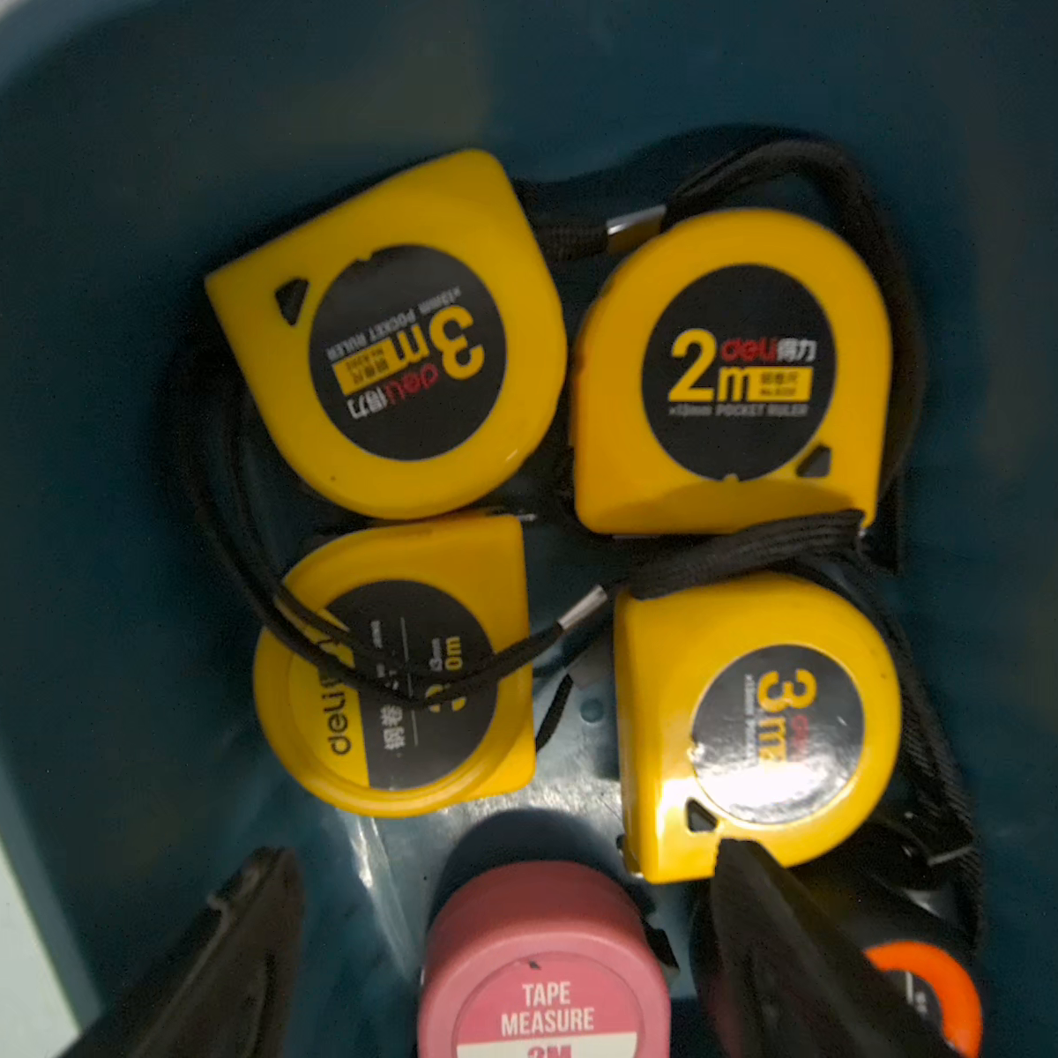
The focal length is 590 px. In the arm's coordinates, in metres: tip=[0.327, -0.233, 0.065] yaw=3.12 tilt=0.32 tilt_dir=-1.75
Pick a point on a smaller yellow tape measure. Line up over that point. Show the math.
Smaller yellow tape measure: pixel (757, 685)
Spot straight below the gripper: (479, 790)
Error right in the picture ≈ 0.051 m
Error up in the picture ≈ 0.021 m
Picture right, in the arm's axes = (cos(yaw), sin(yaw)) = (cos(3.12), sin(3.12)) = (-1.000, 0.022)
Picture up, in the arm's axes = (-sin(yaw), cos(yaw)) = (-0.022, -1.000)
Move = error right * picture right + error up * picture up = 0.051 * (-1.000, 0.022) + 0.021 * (-0.022, -1.000) = (-0.051, -0.020) m
Target = tip + move = (0.327, -0.233) + (-0.051, -0.020) = (0.276, -0.253) m
Distance to move = sqrt((-0.051)^2 + (-0.020)^2) = 0.055 m
Lined up before moving (within 0.02 m)? 0.055 >= 0.02, so no
